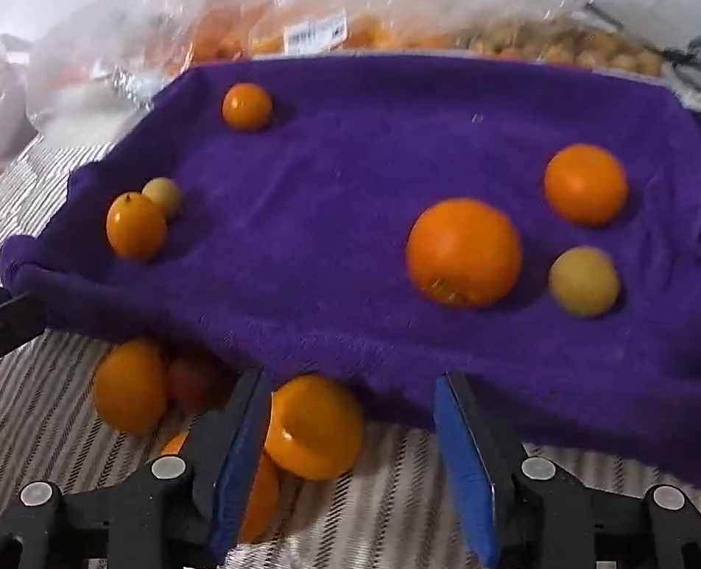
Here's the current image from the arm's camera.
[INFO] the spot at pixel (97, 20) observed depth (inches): 13
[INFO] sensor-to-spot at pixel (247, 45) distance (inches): 13
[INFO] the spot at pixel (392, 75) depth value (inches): 10
